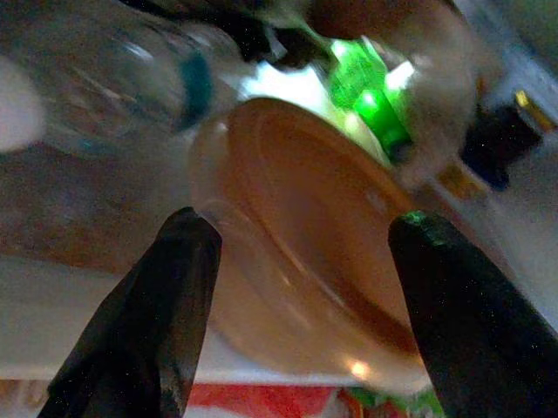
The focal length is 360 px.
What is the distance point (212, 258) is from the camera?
0.291 feet

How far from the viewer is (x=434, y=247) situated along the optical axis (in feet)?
0.257

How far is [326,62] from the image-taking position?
1.164 feet

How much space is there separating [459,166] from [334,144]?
11.41 inches

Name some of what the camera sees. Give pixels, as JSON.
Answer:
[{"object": "flat-lying brown-lidded container", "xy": [323, 236]}]

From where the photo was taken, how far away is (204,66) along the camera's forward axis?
177mm

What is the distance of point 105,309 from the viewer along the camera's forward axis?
0.063 m

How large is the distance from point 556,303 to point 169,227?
446mm

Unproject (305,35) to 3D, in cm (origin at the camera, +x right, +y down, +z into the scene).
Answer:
(2.2, -14.5, 29.4)

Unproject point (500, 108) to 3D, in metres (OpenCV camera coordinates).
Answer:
(0.252, -0.114, 0.399)

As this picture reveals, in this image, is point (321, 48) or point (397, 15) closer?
point (397, 15)

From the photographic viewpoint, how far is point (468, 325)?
6.5 cm

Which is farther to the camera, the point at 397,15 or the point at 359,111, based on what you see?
the point at 359,111

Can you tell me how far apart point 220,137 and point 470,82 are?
0.337m

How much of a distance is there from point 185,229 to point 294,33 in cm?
25.4

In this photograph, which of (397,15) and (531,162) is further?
(531,162)

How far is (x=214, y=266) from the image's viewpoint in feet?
0.295

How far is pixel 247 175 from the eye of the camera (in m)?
0.103
